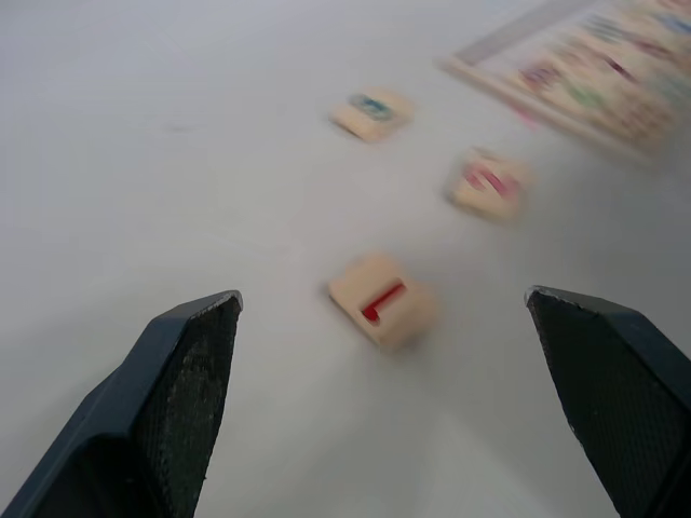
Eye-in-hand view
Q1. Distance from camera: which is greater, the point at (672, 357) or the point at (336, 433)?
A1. the point at (336, 433)

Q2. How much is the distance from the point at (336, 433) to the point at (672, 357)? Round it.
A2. around 3 inches

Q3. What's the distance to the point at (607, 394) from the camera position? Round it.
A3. around 3 inches

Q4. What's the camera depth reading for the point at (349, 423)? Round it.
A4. around 5 inches

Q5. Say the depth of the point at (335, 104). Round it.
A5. around 9 inches

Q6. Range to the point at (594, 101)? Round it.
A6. around 9 inches

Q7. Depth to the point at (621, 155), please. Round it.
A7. around 8 inches

